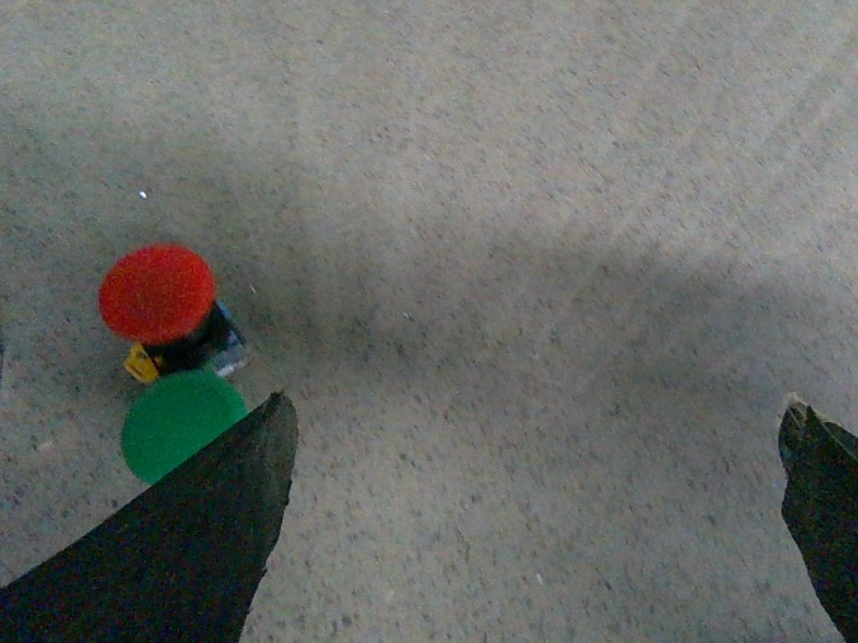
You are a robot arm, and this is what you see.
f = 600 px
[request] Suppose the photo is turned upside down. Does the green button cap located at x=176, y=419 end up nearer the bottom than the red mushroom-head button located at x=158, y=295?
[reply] no
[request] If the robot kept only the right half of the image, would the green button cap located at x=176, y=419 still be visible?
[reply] no
